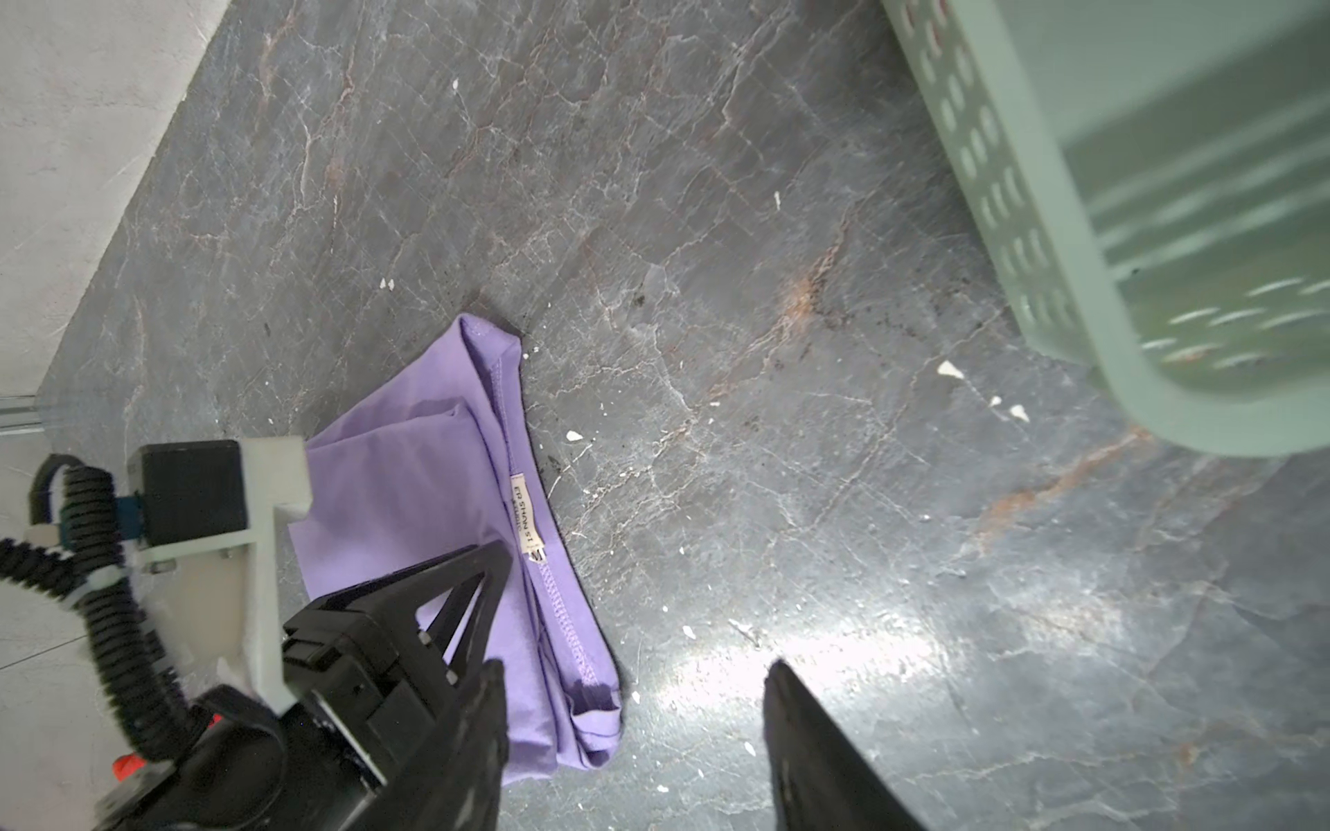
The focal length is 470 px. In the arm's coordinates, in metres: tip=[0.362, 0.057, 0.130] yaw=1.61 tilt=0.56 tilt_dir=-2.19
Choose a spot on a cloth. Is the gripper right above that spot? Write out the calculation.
Cloth: pixel (413, 462)
Going straight down, the gripper lands at: (754, 505)
Offset right in the image ≈ -0.201 m
Offset up in the image ≈ -0.001 m
Image right, in the arm's axes = (cos(yaw), sin(yaw)) = (cos(1.61), sin(1.61)) = (-0.039, 0.999)
Image up, in the arm's axes = (-sin(yaw), cos(yaw)) = (-0.999, -0.039)
Move = offset right × image right + offset up × image up = -0.201 × (-0.039, 0.999) + (-0.001) × (-0.999, -0.039) = (0.009, -0.201) m
Goal = tip + move = (0.362, 0.057) + (0.009, -0.201) = (0.371, -0.144) m
Length of the move = √(0.009² + (-0.201)²) = 0.201 m
Lined up (within 0.02 m)? 0.201 ≥ 0.02, so no
